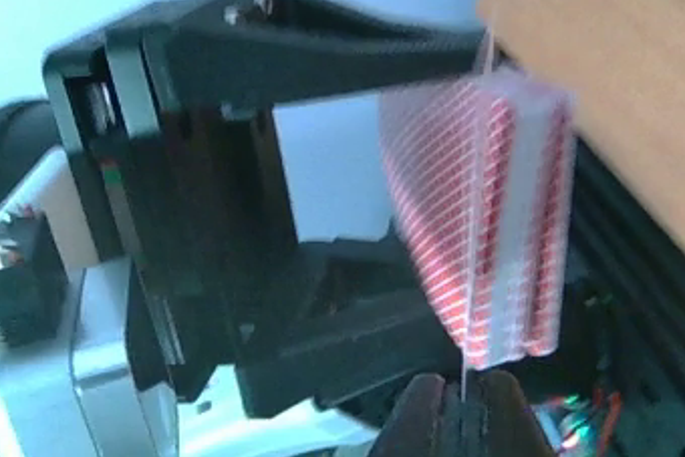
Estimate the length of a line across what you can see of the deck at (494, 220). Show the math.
True size: about 6.6 cm
Endpoints: (465, 79), (523, 357)
Apparent size = sqrt((523 - 465)^2 + (357 - 79)^2) = 284 px
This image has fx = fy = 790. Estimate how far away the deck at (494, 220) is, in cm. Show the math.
Distance = focal length * true size / apparent size = 790 * 6.6 / 284 = 18.4 cm
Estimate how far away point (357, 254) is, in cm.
24.6
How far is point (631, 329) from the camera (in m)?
0.396
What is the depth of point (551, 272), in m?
0.177
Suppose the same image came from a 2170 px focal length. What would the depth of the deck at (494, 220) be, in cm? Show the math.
Distance = focal length * true size / apparent size = 2170 * 6.6 / 284 = 50.4 cm
